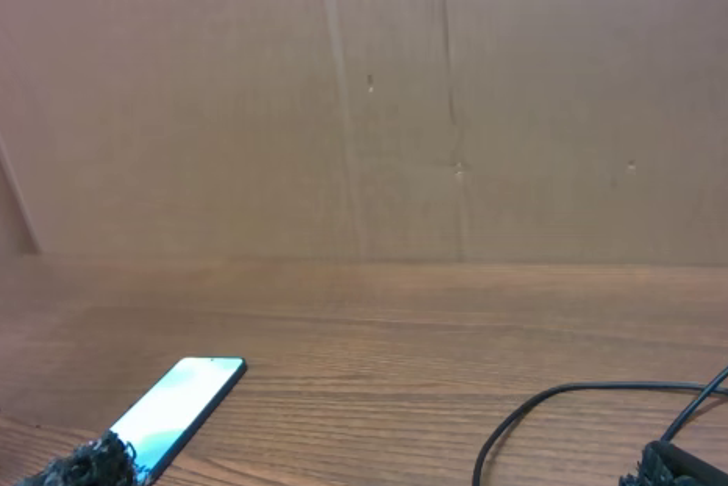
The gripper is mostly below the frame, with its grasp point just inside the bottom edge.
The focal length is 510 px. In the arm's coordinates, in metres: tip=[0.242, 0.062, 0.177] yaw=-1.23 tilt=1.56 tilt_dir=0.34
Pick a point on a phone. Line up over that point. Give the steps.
Phone: at (157, 427)
Where the gripper would land: below the picture
Error right in the picture ~ -0.220 m
Error up in the picture ~ 0.249 m
Picture right, in the arm's axes = (cos(yaw), sin(yaw)) = (cos(-1.23), sin(-1.23)) = (0.334, -0.942)
Picture up, in the arm's axes = (-sin(yaw), cos(yaw)) = (0.942, 0.334)
Move = error right * picture right + error up * picture up = -0.220 * (0.334, -0.942) + 0.249 * (0.942, 0.334) = (0.161, 0.290) m
New position = tip + move = (0.242, 0.062) + (0.161, 0.290) = (0.403, 0.352) m
Length of the move = sqrt(0.161**2 + 0.290**2) = 0.332 m
Lined up to begin with (within 0.02 m)? 0.332 >= 0.02, so no
